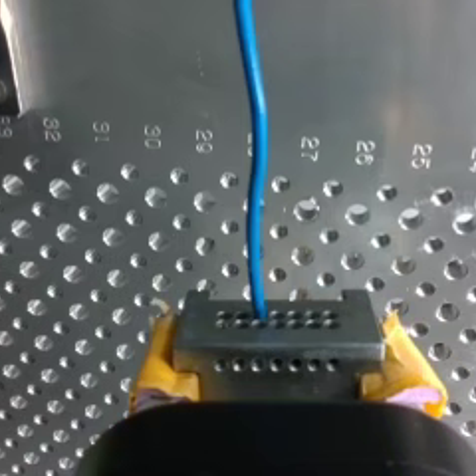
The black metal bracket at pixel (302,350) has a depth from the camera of 11.6 centimetres.
